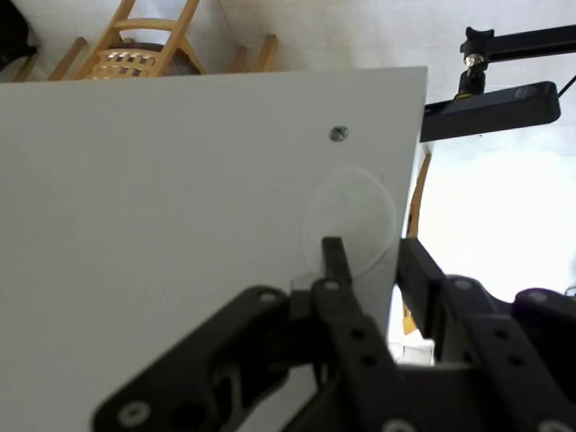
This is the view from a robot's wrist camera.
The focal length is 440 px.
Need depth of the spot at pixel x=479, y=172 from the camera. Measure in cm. Approximately 251.2 cm.
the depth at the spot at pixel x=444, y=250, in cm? The camera is 344.8 cm from the spot at pixel x=444, y=250.
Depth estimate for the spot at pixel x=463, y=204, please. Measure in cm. I'd say 284.4 cm.
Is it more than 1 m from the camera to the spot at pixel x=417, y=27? Yes.
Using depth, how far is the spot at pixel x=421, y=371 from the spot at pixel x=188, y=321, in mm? Straight line: 102 mm.
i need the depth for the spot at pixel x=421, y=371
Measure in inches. The camera is 3.7 in from the spot at pixel x=421, y=371.
